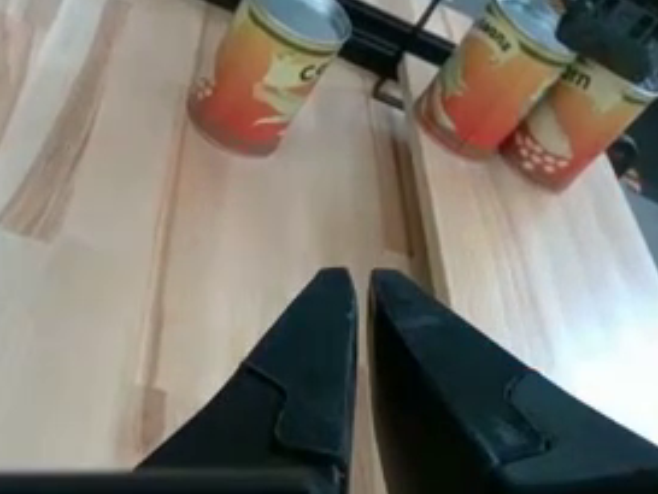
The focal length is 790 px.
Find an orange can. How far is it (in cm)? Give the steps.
Position in the image: (502, 71)
Opposite edges: (445, 146), (546, 8)
Apparent span = √((546 − 445)² + (146 − 8)²) = 171 px
Real span ≈ 11.1 cm
Depth = focal length × real span / apparent span = 790 × 11.1 / 171 = 51.3 cm
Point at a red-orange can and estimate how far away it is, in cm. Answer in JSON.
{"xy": [591, 102], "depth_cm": 51.3}
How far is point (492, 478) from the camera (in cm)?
5.8
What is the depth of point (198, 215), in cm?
45.2
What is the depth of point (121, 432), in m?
0.339
